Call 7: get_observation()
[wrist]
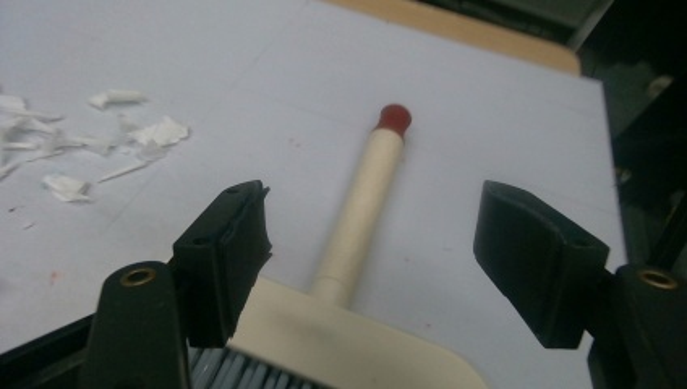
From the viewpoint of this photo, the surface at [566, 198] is 9 in away.
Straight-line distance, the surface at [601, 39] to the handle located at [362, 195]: 73 in.
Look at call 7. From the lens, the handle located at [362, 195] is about 8 in away.
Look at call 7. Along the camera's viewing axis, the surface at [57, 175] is 8 in out.
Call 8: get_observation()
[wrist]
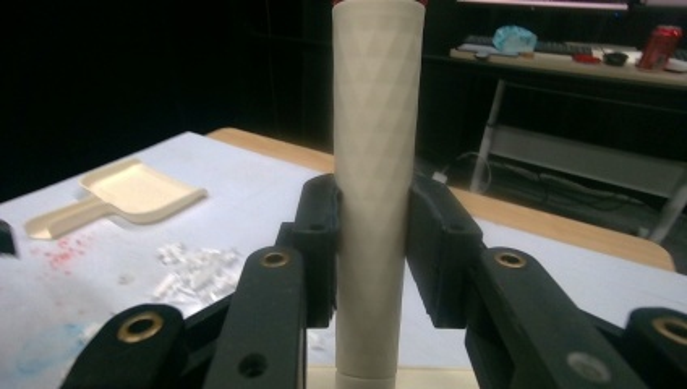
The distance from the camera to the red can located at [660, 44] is 38 in.
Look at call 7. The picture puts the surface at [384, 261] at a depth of 8 in.
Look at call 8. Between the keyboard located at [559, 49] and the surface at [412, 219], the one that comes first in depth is the surface at [412, 219].
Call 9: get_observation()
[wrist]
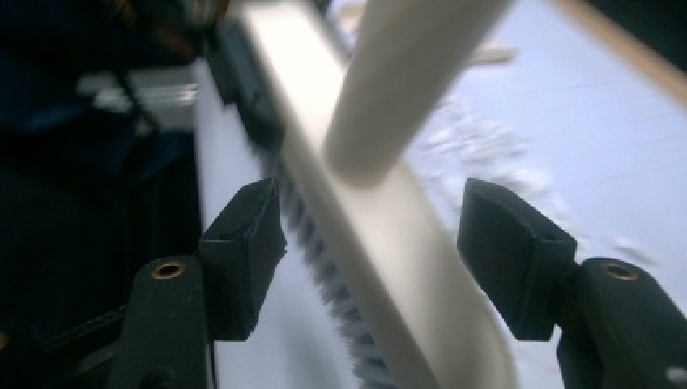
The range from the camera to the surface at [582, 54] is 17 in.
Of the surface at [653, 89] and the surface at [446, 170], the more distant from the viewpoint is the surface at [653, 89].
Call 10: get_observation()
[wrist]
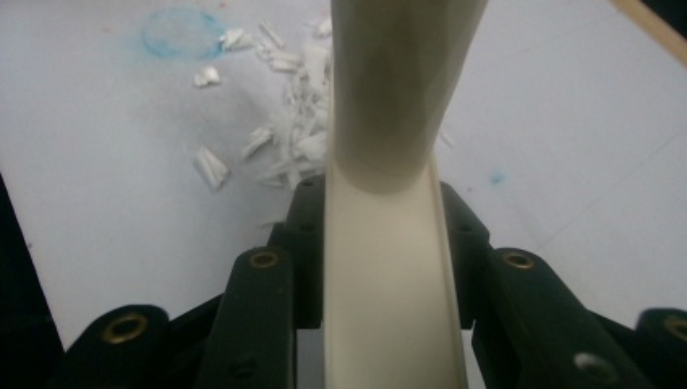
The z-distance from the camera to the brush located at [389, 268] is 3 in.
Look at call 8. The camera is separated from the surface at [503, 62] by 41 in.
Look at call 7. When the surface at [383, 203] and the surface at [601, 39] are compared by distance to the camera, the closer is the surface at [383, 203].
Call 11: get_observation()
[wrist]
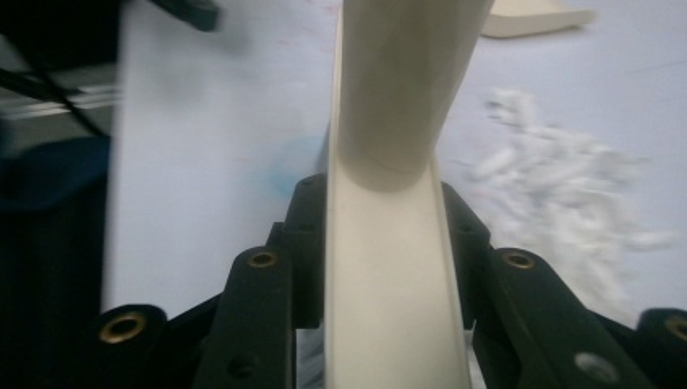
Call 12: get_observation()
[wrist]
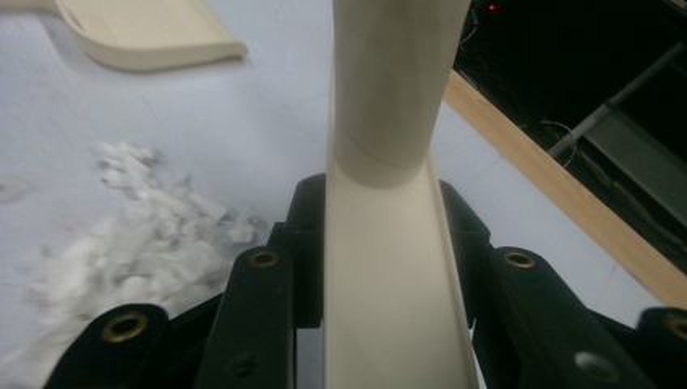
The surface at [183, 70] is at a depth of 10 in.
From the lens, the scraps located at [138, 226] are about 6 in away.
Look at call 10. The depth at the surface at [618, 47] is 12 in.
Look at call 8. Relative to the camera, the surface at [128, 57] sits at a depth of 40 in.
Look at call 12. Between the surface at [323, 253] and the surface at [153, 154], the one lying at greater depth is the surface at [153, 154].
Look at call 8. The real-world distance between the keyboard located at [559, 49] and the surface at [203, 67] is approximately 51 in.
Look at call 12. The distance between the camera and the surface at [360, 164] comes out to 4 in.
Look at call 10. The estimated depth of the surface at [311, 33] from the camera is 9 in.
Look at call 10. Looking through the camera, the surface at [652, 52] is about 13 in away.
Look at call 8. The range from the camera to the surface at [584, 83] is 38 in.
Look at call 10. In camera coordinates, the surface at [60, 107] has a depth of 7 in.
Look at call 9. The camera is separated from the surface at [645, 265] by 10 in.
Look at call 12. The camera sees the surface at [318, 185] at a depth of 4 in.
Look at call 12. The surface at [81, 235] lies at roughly 6 in from the camera.
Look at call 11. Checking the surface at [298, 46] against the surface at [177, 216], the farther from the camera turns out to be the surface at [298, 46].
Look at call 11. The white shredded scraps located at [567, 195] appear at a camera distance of 7 in.
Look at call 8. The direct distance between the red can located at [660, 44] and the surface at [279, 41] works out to 55 in.
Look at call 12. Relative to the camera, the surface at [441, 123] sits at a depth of 12 in.
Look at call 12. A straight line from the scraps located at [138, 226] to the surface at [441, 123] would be 10 in long.
